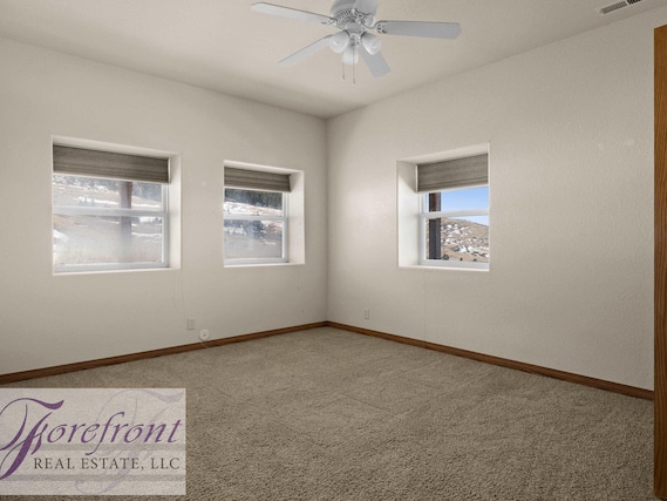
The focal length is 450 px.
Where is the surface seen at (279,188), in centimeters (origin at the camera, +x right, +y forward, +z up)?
(-65, 546, 75)

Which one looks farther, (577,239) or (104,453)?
(577,239)

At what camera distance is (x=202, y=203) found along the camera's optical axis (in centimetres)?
459

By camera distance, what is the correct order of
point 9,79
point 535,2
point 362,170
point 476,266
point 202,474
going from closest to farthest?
1. point 202,474
2. point 535,2
3. point 9,79
4. point 476,266
5. point 362,170

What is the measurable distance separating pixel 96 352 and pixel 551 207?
13.1 feet

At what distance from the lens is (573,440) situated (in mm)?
2384

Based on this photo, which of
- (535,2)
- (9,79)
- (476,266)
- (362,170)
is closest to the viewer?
(535,2)

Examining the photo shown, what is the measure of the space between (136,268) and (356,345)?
230 centimetres

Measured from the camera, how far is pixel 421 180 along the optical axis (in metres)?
4.89

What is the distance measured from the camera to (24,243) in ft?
11.8

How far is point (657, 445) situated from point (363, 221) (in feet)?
12.0

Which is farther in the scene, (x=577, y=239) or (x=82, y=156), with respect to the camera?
(x=82, y=156)

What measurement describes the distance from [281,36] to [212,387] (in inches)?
105

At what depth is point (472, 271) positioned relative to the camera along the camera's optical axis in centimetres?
411

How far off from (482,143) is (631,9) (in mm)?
1399

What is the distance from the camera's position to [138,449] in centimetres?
233

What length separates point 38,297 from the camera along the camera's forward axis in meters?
3.66

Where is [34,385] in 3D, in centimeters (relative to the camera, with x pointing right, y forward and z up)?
(-223, 342, -101)

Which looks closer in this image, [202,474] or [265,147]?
[202,474]

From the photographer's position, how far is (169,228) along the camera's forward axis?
4.59 m

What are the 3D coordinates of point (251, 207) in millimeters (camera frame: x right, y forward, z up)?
(-956, 5285, 506)

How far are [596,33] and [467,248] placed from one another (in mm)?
2088

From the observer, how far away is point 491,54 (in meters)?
3.73
